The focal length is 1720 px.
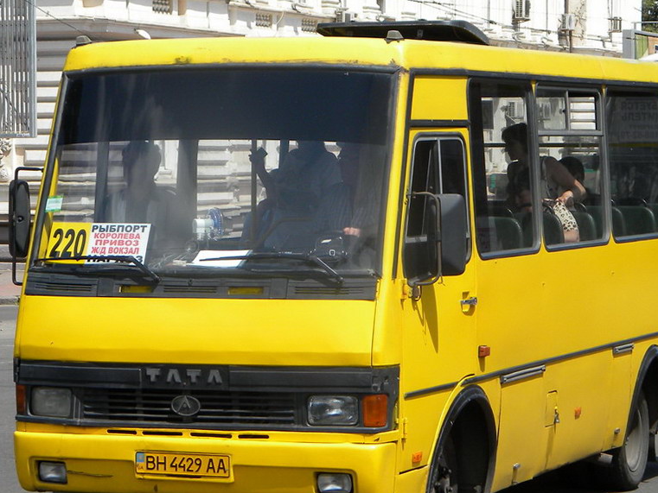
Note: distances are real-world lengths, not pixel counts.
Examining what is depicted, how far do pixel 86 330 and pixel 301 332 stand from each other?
3.32ft

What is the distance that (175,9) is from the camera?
38.3m

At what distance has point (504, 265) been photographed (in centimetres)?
868

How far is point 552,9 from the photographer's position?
56978 mm

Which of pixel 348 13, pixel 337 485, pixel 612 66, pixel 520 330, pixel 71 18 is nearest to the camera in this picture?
pixel 337 485

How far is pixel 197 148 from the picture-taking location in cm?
798

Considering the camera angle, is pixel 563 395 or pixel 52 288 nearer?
pixel 52 288

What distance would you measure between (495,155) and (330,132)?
126 cm

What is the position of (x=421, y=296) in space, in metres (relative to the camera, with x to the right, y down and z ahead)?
(0.42, 0.23, 7.77)

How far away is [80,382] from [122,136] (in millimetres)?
1214

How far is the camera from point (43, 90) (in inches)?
1493

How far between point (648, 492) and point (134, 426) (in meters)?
4.04

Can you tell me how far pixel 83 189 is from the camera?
8100mm

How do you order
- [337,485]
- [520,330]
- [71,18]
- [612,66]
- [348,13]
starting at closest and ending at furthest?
[337,485]
[520,330]
[612,66]
[71,18]
[348,13]

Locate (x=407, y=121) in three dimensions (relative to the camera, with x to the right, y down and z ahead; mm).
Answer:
(361, -575, 7864)

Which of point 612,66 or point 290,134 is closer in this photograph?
point 290,134

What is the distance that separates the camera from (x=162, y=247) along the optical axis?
7.84m

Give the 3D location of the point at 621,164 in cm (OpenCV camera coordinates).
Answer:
(179, -50, 1052)

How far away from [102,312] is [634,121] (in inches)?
172

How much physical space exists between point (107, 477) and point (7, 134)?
94.0 ft

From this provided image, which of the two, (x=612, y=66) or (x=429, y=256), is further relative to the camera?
(x=612, y=66)

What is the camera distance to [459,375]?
8.12 meters

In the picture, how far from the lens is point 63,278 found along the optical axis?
7.91 metres
